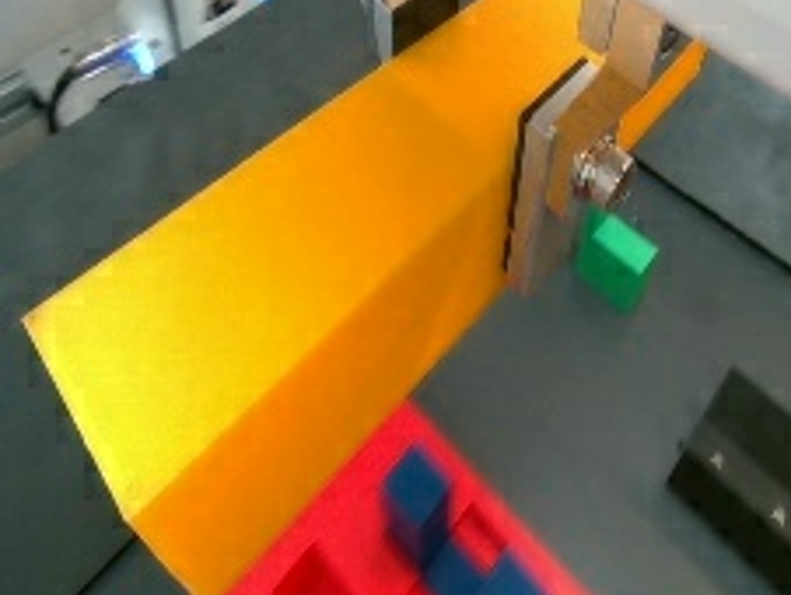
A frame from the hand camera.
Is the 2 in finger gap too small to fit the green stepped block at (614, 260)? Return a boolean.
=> true
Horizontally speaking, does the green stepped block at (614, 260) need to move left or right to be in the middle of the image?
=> left
